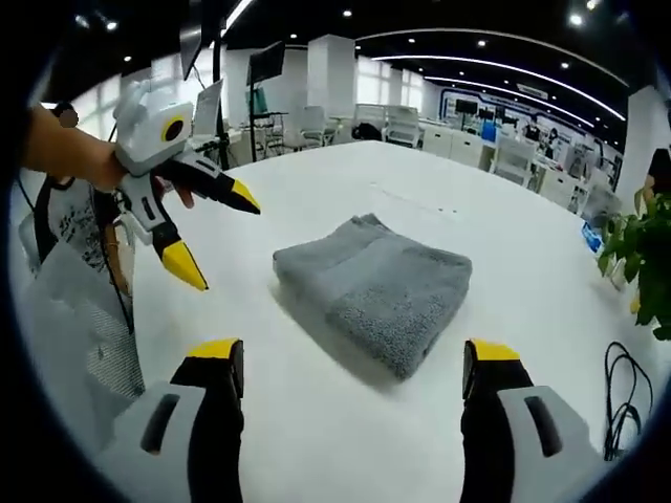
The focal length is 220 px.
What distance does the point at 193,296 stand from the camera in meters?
0.242

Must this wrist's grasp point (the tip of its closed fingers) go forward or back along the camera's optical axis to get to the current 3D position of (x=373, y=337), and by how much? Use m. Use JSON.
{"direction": "forward", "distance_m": 0.043}

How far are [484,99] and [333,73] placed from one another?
482.9 cm

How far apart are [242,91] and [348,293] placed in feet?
16.355

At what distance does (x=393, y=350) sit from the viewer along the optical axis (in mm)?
161

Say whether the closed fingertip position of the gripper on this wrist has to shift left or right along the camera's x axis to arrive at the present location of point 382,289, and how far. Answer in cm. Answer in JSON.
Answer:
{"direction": "right", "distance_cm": 2.4}

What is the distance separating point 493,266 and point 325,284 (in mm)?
273

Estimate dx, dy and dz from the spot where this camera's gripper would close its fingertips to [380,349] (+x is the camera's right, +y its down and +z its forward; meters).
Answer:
(0.015, 0.030, 0.037)

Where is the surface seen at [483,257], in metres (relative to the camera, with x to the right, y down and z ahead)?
(0.231, 0.023, 0.324)

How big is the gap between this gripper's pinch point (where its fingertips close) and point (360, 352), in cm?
8.9

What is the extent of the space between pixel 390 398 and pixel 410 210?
373 millimetres

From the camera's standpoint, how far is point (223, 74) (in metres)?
2.932

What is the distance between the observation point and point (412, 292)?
213 mm

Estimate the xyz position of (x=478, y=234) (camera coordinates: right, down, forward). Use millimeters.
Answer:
(258, -19, 383)

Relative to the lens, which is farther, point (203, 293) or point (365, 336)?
point (203, 293)

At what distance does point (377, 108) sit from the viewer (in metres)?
2.610

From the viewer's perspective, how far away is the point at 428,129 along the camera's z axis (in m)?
2.445

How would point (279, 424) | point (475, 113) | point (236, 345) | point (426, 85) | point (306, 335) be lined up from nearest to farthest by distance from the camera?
point (236, 345), point (279, 424), point (306, 335), point (475, 113), point (426, 85)

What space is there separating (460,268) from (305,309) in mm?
188

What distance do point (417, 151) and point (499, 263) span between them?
85.1 centimetres

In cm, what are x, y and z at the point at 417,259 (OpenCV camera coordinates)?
(8.5, 1.9, 25.9)

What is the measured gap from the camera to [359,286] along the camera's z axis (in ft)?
0.731

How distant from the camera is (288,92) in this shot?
4001 millimetres

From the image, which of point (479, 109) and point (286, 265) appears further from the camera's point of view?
point (479, 109)

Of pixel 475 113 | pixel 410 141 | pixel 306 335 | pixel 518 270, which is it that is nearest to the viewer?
pixel 306 335

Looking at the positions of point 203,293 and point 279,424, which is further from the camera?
point 203,293

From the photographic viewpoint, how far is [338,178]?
600 millimetres
